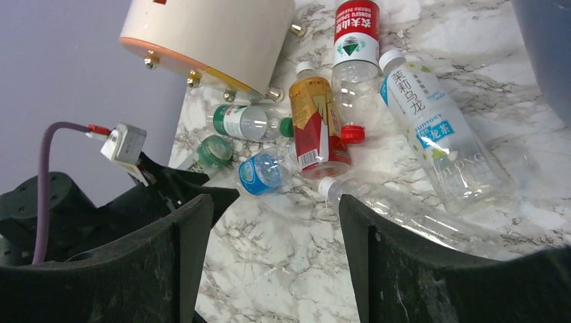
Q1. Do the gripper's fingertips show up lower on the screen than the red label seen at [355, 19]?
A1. Yes.

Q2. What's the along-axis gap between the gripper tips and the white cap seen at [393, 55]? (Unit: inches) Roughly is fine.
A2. 10in.

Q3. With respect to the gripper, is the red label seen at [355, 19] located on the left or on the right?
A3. Right.

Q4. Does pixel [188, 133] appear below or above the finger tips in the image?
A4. Above.

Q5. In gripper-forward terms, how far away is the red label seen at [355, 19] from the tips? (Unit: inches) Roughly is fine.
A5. 12in.

